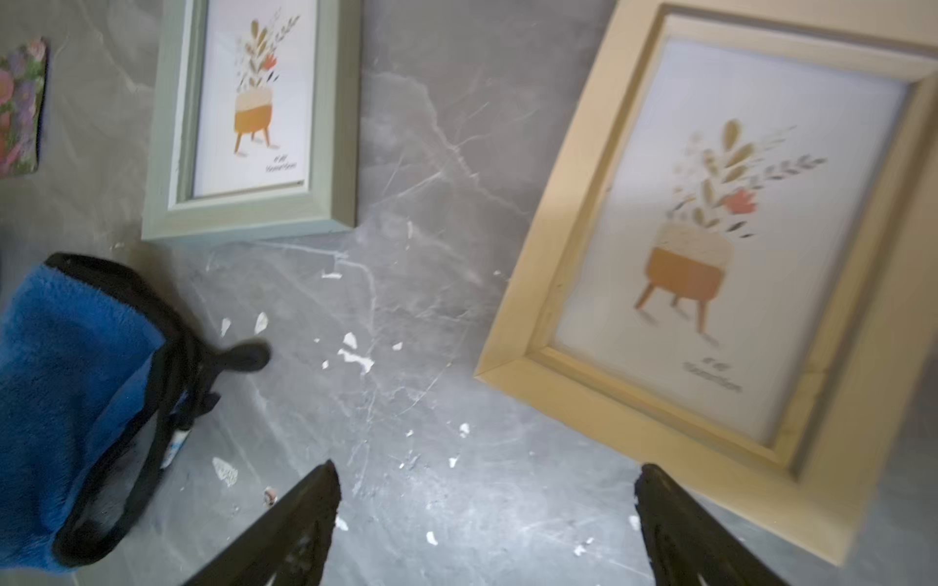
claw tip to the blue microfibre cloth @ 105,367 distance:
260 mm
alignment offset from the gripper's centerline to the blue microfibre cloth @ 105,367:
235 mm to the left / 45 mm down
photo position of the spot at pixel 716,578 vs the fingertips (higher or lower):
lower
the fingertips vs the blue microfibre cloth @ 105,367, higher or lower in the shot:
lower
